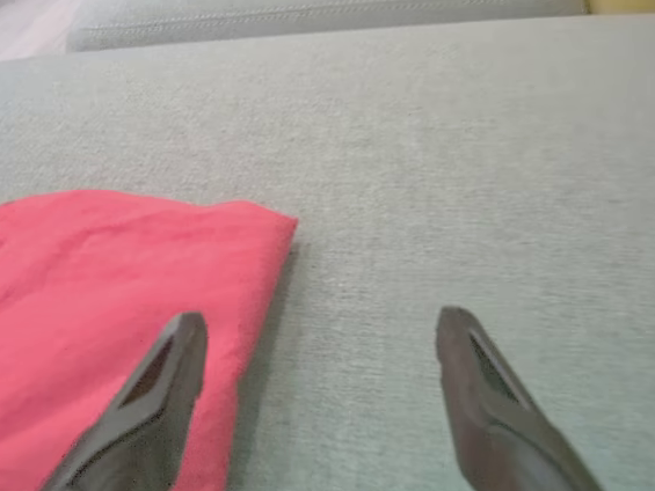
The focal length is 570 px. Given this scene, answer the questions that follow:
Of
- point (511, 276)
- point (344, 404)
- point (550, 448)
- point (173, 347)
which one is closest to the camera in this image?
point (550, 448)

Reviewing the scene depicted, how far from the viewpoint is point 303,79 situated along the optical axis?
1.133 feet

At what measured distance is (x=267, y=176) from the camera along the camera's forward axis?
0.27m

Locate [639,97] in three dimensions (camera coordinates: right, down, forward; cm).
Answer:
(15.3, -7.2, 28.7)

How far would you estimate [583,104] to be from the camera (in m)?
0.29

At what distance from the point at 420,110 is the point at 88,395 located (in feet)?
0.69

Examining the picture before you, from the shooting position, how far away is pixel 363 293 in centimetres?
21.1

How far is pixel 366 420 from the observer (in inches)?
6.95

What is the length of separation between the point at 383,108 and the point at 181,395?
0.785 ft

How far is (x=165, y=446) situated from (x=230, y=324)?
96mm

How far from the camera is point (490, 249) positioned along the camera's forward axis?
0.717 ft

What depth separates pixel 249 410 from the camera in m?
0.18

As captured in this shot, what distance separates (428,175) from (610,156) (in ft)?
0.26

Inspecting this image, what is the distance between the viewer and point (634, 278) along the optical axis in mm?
202

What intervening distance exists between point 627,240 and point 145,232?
177 millimetres

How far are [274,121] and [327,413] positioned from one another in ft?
0.58

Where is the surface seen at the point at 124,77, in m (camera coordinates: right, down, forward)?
(-0.138, -0.114, 0.391)

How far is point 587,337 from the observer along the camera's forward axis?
0.615 ft

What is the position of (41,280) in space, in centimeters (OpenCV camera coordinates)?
(-10.1, 1.3, 19.8)

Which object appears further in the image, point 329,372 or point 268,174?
point 268,174

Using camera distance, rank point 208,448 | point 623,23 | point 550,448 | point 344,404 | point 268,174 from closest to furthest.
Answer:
point 550,448 < point 208,448 < point 344,404 < point 268,174 < point 623,23

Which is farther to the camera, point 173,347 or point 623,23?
point 623,23
